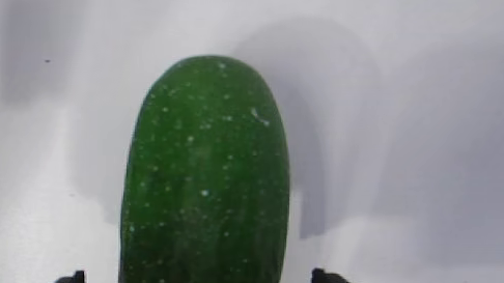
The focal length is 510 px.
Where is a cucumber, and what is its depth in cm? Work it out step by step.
Pixel: (202, 274)
Endpoints: (121, 258), (279, 280)
Size in the image = sqrt((279 - 121)**2 + (280 - 258)**2) = 160 px
Real size ~ 4.0 cm
Depth = focal length * real size / size in the image = 510 * 4.0 / 160 = 12.8 cm
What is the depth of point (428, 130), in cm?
15.2
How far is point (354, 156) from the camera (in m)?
0.154
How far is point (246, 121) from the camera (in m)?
0.121
